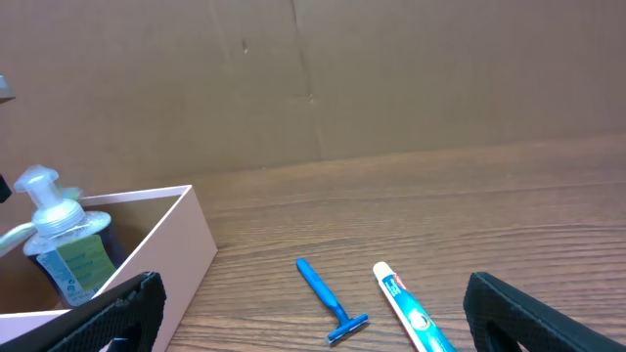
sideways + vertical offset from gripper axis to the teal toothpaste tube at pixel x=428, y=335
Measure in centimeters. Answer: right 9.3cm and down 14.9cm
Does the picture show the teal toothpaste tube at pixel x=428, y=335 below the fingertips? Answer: yes
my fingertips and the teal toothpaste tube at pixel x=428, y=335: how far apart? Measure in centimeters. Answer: approx. 20.3cm
